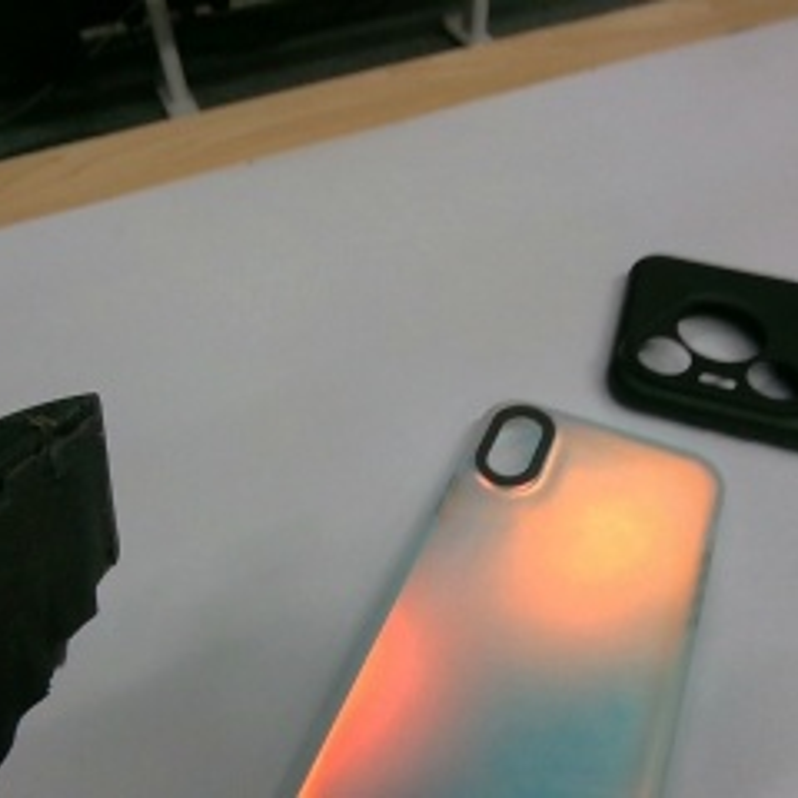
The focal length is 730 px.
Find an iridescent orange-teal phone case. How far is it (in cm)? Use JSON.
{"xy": [543, 633], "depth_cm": 18.9}
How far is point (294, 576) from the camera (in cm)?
20.3
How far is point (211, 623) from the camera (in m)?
0.194
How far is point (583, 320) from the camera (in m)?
0.269
